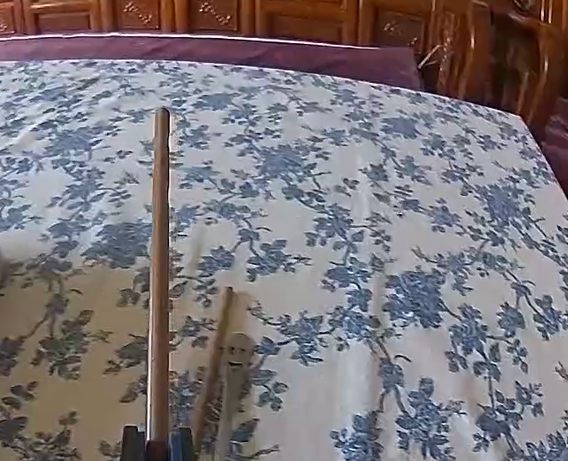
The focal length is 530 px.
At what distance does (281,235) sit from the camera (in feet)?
1.420

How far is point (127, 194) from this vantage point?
0.466 meters

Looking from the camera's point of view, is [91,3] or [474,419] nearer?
[474,419]

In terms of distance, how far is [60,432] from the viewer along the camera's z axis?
0.261 meters

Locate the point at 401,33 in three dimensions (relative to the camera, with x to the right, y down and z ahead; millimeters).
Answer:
(324, -512, 1299)

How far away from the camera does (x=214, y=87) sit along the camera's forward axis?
698mm

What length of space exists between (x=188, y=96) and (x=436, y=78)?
0.671m

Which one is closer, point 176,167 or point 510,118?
point 176,167

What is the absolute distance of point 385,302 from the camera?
0.377 meters

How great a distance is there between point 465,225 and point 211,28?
43.36 inches

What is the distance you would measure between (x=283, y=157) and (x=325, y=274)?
184mm

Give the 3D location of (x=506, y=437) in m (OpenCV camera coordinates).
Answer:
(0.144, 0.118, 0.291)

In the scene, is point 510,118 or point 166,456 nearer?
point 166,456

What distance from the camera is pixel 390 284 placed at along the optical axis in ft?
1.296

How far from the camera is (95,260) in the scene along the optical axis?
1.266 ft

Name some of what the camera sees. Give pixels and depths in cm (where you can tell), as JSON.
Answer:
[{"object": "metal spoon", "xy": [233, 368], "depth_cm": 31.4}, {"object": "dark brown chopstick", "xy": [160, 268]}]

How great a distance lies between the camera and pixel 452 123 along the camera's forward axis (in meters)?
0.675

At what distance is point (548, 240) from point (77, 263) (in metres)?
0.428
